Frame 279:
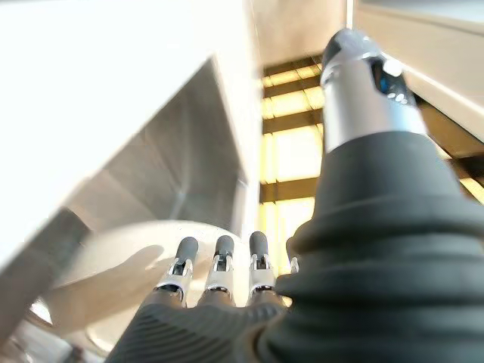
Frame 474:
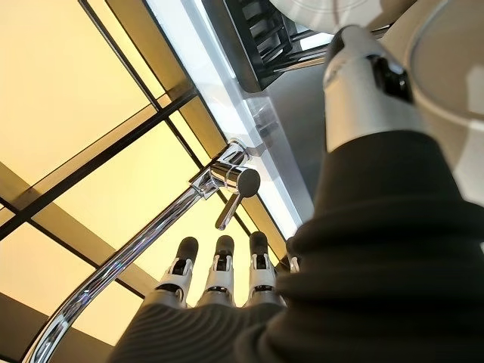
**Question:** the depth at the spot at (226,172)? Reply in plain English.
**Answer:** The spot at (226,172) is at a depth of 34.3 centimeters.

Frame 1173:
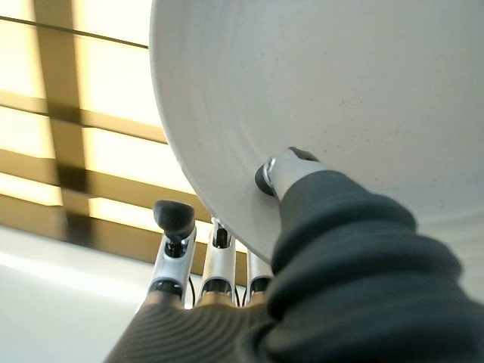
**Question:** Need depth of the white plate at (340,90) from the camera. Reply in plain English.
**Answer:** The scene depth at the white plate at (340,90) is 14.1 centimeters.

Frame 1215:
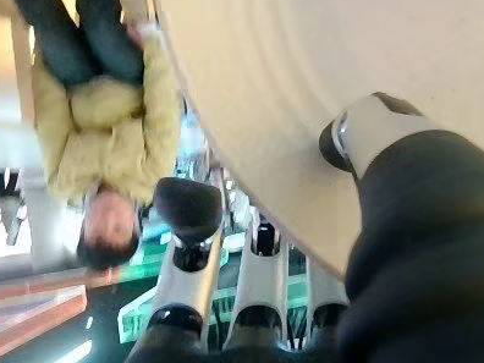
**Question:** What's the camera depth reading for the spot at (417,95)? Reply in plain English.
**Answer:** The camera's distance to the spot at (417,95) comes out to 13.0 centimeters.

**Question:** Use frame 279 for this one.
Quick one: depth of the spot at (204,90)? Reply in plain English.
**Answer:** The z-distance from the camera to the spot at (204,90) is 53.2 centimeters.

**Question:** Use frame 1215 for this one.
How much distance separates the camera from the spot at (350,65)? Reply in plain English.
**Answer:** The distance from the camera to the spot at (350,65) is 13.0 centimeters.

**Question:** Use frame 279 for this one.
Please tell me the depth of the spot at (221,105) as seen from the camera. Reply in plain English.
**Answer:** The range from the camera to the spot at (221,105) is 55.5 centimeters.

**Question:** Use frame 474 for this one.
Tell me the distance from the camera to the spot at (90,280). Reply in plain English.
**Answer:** The spot at (90,280) has a depth from the camera of 30.6 centimeters.

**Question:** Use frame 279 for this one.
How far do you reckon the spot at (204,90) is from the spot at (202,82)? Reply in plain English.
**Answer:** Measured in 3D, the distance from the spot at (204,90) to the spot at (202,82) is 1.7 centimeters.

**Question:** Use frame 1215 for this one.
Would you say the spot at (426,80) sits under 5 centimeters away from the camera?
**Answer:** no

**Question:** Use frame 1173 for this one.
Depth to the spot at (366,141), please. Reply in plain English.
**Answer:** Along the camera's viewing axis, the spot at (366,141) is 14.4 centimeters out.

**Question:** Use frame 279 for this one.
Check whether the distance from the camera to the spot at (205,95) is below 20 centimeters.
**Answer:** no

